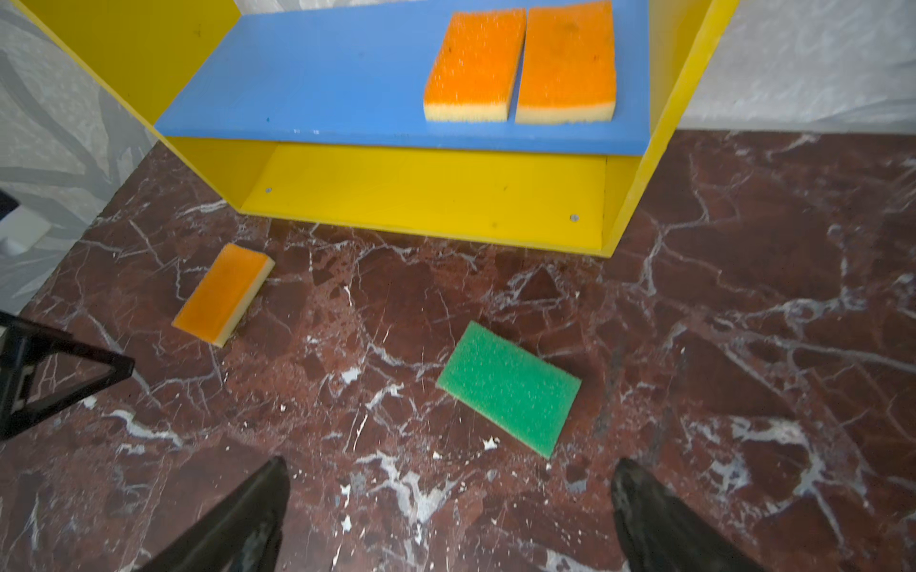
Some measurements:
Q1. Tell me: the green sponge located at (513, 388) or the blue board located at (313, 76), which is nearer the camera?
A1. the green sponge

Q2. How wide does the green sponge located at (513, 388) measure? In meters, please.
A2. 0.066 m

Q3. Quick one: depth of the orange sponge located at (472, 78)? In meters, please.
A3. 0.261 m

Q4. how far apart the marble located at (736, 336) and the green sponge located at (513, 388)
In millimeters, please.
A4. 212 mm

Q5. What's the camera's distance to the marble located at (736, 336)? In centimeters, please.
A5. 29.7 cm

